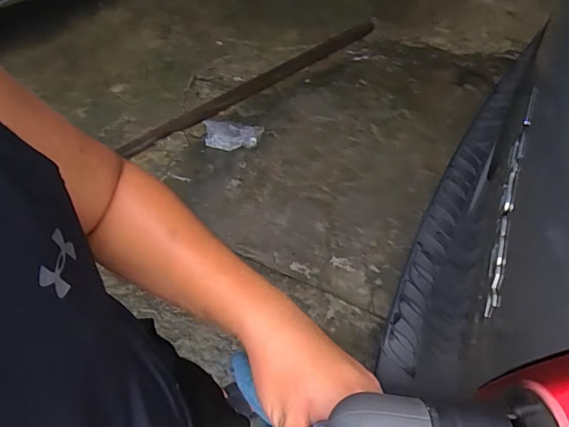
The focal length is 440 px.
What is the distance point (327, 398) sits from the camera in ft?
0.934

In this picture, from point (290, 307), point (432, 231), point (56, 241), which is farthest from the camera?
point (432, 231)

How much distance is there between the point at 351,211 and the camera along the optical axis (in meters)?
1.681

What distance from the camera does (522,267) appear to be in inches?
34.77

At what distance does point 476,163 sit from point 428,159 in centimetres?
63.0

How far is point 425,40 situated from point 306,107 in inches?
27.62

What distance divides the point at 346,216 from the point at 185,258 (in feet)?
4.432

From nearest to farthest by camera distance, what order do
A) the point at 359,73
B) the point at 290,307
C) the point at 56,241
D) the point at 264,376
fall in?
the point at 56,241
the point at 264,376
the point at 290,307
the point at 359,73

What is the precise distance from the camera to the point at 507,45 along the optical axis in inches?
82.98

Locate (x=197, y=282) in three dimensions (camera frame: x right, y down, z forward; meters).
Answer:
(-0.070, 0.055, 0.355)

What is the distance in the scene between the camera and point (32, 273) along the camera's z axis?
0.763ft

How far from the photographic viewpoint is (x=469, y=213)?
1.023m

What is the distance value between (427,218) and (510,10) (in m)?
1.654

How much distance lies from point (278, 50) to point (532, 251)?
4.793 ft

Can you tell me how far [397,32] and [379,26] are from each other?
0.093 meters

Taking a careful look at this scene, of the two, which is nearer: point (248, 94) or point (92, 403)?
point (92, 403)

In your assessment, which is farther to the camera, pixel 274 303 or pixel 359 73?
pixel 359 73

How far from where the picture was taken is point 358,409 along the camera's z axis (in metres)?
0.239

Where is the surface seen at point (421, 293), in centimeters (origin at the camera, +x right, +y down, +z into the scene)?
(30.3, 17.6, 97.0)

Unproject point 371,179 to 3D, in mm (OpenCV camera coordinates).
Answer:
(351, -136, 1788)

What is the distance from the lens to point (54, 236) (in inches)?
10.07

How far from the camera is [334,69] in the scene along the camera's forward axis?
6.774ft
